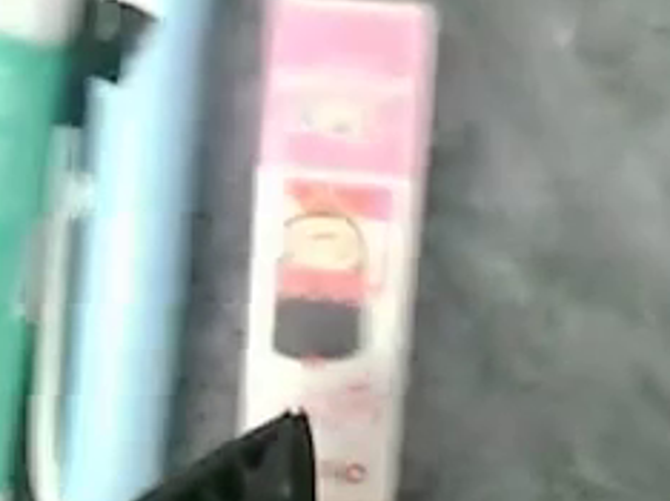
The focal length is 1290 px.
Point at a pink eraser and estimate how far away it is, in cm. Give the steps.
Position in the image: (350, 64)
Opposite edges: (249, 275), (415, 284)
Size in pixels = √((415 − 249)² + (284 − 275)²) = 166 px
Physical size ≈ 1.8 cm
Distance from the camera = focal length × physical size / size in pixels = 1290 × 1.8 / 166 = 14.0 cm
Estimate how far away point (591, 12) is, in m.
0.14
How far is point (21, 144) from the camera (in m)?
0.13
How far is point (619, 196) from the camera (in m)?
0.15
